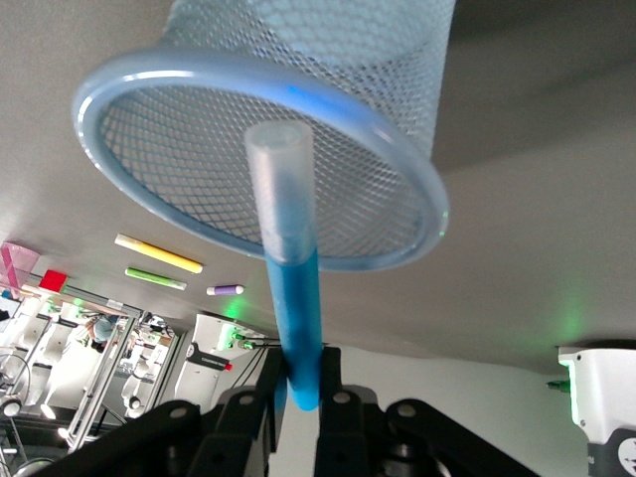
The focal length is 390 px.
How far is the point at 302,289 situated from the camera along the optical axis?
0.392 ft

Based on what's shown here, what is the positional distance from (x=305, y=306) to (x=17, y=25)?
0.225 meters

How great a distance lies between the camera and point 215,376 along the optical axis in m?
1.140

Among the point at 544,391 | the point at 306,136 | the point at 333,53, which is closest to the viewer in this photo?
the point at 306,136

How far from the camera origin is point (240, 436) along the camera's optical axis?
9.5 centimetres

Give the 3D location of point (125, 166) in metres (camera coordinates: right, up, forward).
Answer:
(-0.050, 0.019, 0.099)

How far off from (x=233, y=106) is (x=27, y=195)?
514 millimetres

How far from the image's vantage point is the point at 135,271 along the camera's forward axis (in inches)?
31.96

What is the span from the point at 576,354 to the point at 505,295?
181mm

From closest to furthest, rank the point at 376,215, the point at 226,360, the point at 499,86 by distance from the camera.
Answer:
the point at 376,215 → the point at 499,86 → the point at 226,360

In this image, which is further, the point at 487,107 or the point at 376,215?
the point at 487,107

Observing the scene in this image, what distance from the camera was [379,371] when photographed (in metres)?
0.984

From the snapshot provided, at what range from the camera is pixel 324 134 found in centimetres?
10.6

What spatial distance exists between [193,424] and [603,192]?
235 mm

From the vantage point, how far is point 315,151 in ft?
0.359

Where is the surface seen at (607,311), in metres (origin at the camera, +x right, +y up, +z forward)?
(0.279, -0.070, 0.370)

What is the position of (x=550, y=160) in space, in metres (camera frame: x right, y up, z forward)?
(0.121, 0.042, 0.201)

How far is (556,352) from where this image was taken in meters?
0.565

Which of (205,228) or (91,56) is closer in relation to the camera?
(205,228)

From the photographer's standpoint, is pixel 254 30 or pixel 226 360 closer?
pixel 254 30

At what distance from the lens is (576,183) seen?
0.696 ft

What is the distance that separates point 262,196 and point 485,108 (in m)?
0.134

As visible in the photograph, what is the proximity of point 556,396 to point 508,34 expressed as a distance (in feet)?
2.472
